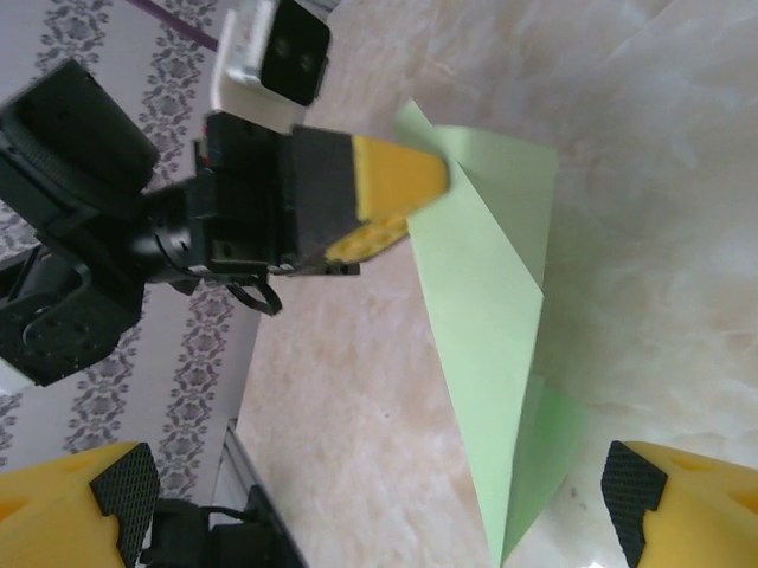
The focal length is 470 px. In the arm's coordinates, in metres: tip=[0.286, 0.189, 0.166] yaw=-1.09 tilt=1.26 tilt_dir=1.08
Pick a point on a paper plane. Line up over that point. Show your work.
Paper plane: pixel (486, 296)
Going straight down, the gripper lands: right of the picture
Error right in the picture ≈ -0.038 m
Error up in the picture ≈ 0.070 m
Picture right, in the arm's axes = (cos(yaw), sin(yaw)) = (cos(-1.09), sin(-1.09)) = (0.462, -0.887)
Picture up, in the arm's axes = (-sin(yaw), cos(yaw)) = (0.887, 0.462)
Move = error right × picture right + error up × picture up = -0.038 × (0.462, -0.887) + 0.070 × (0.887, 0.462) = (0.045, 0.066) m
New position = tip + move = (0.286, 0.189) + (0.045, 0.066) = (0.331, 0.255) m
Length of the move = √(0.045² + 0.066²) = 0.080 m
Lined up to begin with (within 0.02 m)? 0.080 ≥ 0.02, so no
